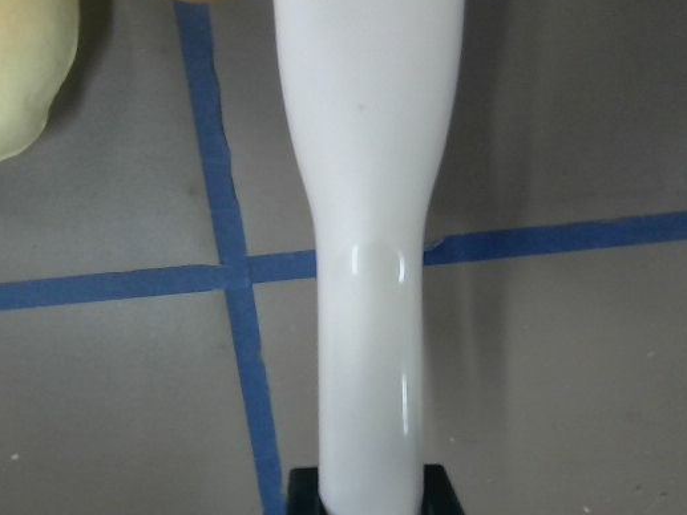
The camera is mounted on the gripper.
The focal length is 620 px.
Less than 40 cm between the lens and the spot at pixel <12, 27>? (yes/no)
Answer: yes
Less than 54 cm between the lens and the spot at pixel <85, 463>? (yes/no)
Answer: yes
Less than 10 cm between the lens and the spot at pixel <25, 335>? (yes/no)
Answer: no
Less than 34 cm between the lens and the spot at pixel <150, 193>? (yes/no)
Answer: yes
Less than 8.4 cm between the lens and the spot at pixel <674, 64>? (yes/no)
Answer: no
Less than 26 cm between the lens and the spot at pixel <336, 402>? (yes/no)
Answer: yes
